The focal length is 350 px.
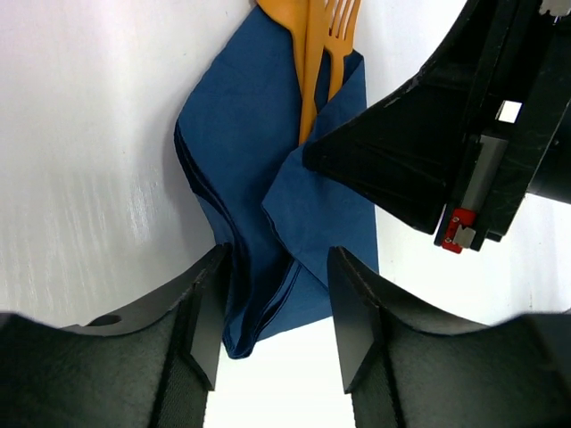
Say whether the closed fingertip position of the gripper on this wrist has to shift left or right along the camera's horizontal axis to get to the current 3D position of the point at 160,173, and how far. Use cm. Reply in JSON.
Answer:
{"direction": "left", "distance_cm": 5.5}

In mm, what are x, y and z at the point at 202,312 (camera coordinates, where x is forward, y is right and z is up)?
(96, -22, -29)

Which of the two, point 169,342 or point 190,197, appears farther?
point 190,197

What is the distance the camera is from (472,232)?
0.129 meters

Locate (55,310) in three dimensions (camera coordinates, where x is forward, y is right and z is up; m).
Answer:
(0.147, -0.096, -0.045)

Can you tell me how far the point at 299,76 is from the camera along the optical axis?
0.204 m

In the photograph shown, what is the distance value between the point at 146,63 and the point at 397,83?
0.570 ft

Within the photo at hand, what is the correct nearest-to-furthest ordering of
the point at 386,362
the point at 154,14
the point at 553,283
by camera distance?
1. the point at 386,362
2. the point at 154,14
3. the point at 553,283

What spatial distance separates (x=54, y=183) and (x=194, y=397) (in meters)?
0.111

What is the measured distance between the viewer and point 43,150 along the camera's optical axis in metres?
0.145

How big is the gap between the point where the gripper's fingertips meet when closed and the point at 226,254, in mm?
22

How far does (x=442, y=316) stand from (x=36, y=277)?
0.504 feet

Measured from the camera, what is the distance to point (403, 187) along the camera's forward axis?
0.523 ft

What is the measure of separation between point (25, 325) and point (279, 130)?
6.94 inches

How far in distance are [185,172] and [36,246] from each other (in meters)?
0.071

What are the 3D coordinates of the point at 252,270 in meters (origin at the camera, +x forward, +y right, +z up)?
(0.192, -0.016, -0.035)

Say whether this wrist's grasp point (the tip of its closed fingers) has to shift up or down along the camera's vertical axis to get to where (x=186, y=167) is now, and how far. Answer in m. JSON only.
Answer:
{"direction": "up", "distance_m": 0.038}

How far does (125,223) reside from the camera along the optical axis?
16.1 cm

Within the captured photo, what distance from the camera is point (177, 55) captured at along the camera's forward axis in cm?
17.3

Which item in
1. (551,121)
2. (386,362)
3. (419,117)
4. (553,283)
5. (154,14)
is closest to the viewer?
(386,362)

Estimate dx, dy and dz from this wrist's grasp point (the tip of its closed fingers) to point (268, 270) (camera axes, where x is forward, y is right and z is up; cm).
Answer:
(4.8, -0.4, -1.8)

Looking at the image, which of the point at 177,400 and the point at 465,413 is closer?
the point at 465,413

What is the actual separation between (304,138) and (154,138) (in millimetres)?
83

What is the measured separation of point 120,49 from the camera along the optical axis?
16.0 cm

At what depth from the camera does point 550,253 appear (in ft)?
1.235

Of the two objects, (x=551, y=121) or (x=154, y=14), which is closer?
(x=551, y=121)

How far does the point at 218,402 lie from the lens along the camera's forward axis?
0.183 m
